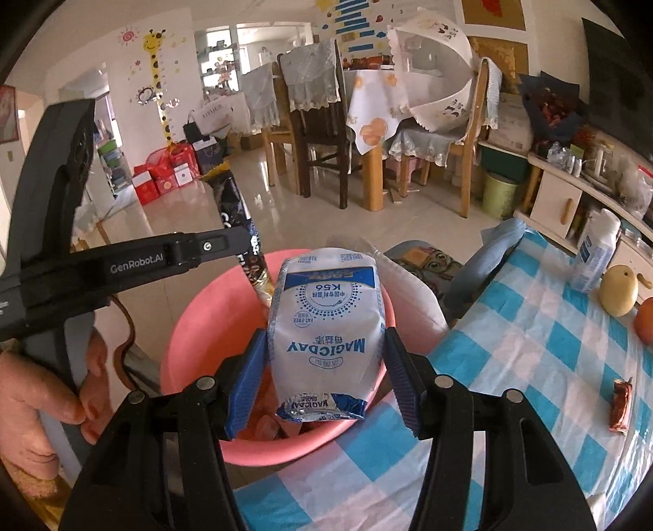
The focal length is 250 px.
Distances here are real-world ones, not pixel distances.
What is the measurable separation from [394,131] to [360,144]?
179mm

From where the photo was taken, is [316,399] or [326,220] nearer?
[316,399]

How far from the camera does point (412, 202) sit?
4.600 ft

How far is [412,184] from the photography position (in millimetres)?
1600

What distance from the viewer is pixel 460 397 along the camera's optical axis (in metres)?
0.064

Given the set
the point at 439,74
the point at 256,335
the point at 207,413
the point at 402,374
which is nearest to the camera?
the point at 207,413

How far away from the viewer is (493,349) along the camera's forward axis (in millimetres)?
212

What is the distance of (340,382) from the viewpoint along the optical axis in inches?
3.67

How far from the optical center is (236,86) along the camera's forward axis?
2820mm

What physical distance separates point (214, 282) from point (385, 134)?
1.107 m

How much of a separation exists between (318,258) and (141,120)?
315.1 centimetres

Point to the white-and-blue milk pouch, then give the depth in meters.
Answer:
(327, 331), 0.108 meters

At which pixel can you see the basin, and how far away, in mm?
(192, 327), 228 mm

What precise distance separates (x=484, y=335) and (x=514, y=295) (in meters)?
0.090

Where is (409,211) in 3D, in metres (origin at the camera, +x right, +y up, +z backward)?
(0.452, 0.325, -1.320)

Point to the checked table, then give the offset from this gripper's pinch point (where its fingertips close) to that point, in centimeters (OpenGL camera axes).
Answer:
[531, 368], offset (21.1, -6.6, -5.5)

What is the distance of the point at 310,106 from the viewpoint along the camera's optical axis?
3.348 feet

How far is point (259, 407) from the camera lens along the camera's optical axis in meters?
0.265

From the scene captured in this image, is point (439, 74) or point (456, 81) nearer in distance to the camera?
point (456, 81)

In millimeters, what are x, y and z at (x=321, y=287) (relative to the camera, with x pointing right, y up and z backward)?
(-3, -8, -123)
